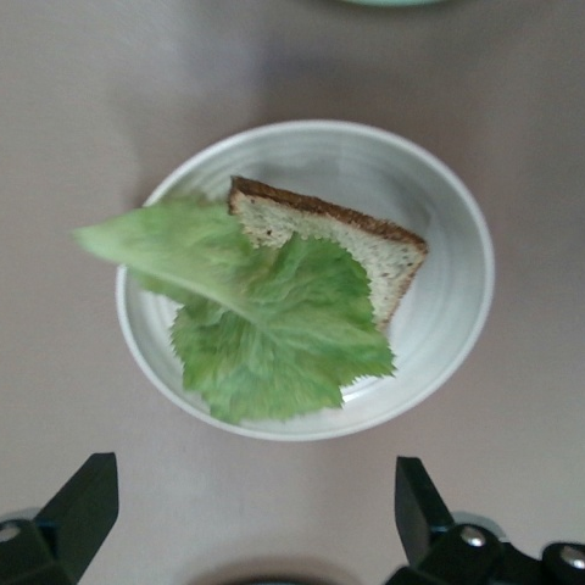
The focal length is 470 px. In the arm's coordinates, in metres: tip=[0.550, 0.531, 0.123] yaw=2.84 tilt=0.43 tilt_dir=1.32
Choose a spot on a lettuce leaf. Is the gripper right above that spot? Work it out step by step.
Lettuce leaf: at (273, 329)
Going straight down, the gripper lands at: (262, 339)
Error right in the picture: about 0.005 m
Error up in the picture: about 0.007 m
Picture right, in the arm's axes = (cos(yaw), sin(yaw)) = (cos(2.84), sin(2.84)) = (-0.955, 0.297)
Picture up, in the arm's axes = (-sin(yaw), cos(yaw)) = (-0.297, -0.955)
Move = error right * picture right + error up * picture up = 0.005 * (-0.955, 0.297) + 0.007 * (-0.297, -0.955) = (-0.007, -0.005) m
New position = tip + move = (0.550, 0.531) + (-0.007, -0.005) = (0.543, 0.526) m
Distance to move = sqrt((-0.007)^2 + (-0.005)^2) = 0.009 m
Lined up (within 0.02 m)? 0.009 < 0.02, so yes
